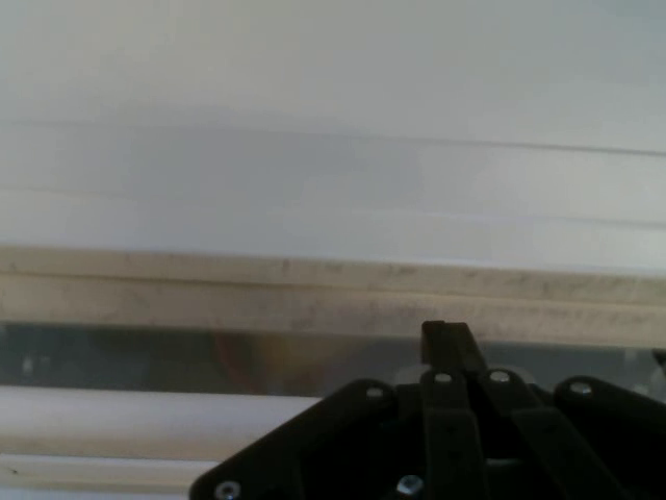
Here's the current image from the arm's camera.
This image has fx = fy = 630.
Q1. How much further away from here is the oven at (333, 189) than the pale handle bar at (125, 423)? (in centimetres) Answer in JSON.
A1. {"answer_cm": 3.3}

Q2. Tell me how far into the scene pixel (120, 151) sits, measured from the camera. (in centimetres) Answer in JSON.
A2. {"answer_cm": 22.2}

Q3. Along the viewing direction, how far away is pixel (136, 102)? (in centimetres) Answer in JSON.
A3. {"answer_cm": 23.6}

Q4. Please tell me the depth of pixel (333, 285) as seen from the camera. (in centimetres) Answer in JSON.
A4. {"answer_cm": 21.4}

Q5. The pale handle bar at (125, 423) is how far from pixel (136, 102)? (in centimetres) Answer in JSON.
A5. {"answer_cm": 11.8}

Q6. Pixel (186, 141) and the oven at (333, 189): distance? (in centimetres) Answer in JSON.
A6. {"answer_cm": 5.6}

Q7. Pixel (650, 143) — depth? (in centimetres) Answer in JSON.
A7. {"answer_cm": 24.1}

